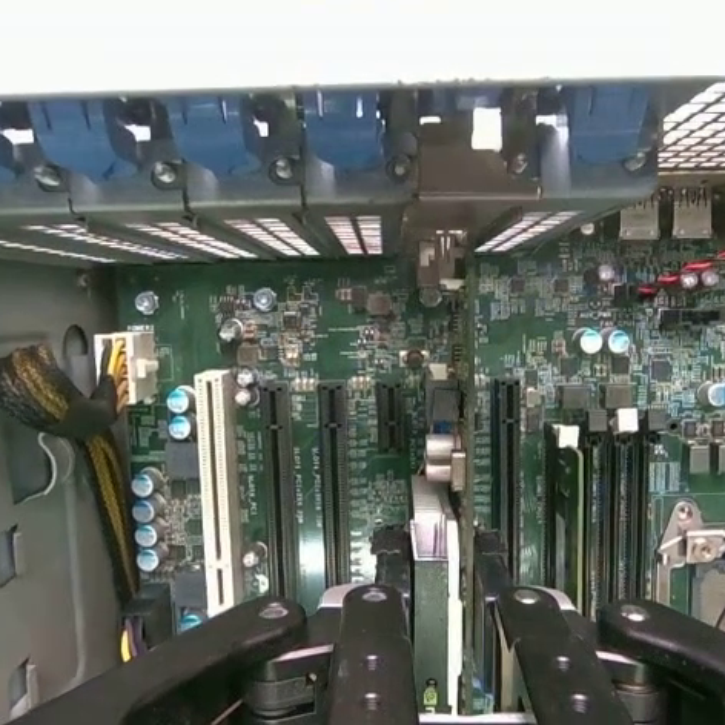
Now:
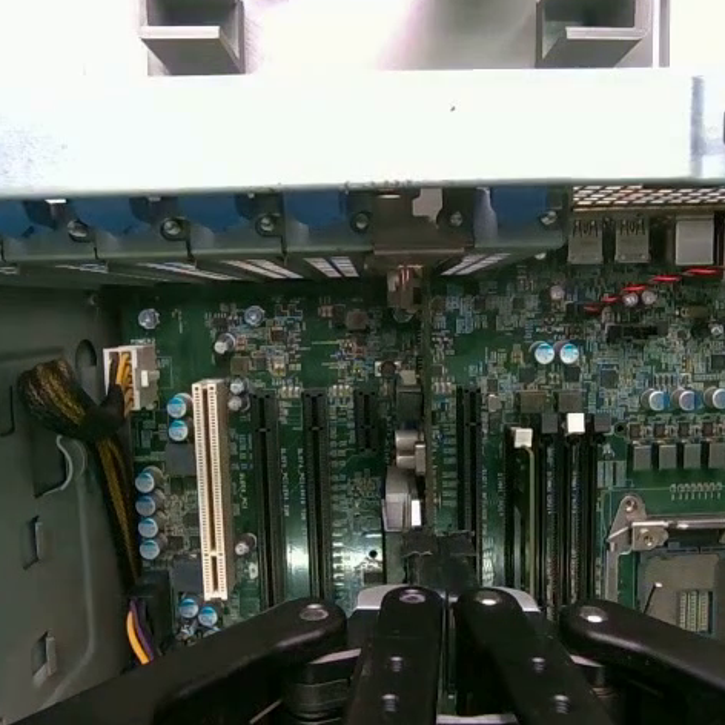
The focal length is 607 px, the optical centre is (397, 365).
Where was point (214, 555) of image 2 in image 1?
[219, 566]
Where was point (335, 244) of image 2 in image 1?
[367, 195]
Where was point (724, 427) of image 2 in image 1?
out of view
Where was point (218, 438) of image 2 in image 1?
[224, 436]
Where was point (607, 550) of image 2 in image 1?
[658, 562]
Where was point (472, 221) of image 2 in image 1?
[539, 166]
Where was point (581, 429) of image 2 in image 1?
[633, 426]
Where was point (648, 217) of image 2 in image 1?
[712, 186]
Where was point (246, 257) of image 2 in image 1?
[256, 214]
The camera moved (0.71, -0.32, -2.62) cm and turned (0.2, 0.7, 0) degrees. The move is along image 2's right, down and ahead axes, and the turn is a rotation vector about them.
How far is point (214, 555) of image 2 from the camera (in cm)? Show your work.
Same point in image 1: (219, 566)
Lens distortion: small
With the camera's turn undone = (219, 566) rotated by (-0.2, -0.7, 0) degrees = (211, 569)
Parallax in y = 569 - 555 = 14 px
Pixels from centre = 569 - 365 = 204 px
Depth = (focal length * move down - pixels from centre * move ahead) / parallax = (607 * (-0.32) - 204 * (-2.62)) / 14 = (-194.24 - (-534.48)) / 14 = 340.24 / 14 = 24.3 cm
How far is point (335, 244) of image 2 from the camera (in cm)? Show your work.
Same point in image 1: (367, 195)
Lens distortion: small
With the camera's turn undone = (367, 195) rotated by (-0.2, -0.7, 0) degrees = (360, 197)
Parallax in y = 197 - 244 = -47 px
Pixels from centre = 197 - 365 = -168 px
Depth = (focal length * move down - pixels from centre * move ahead) / parallax = (607 * (-0.32) - (-168) * (-2.62)) / (-47) = (-194.24 - 440.16) / (-47) = -634.4 / (-47) = 13.5 cm
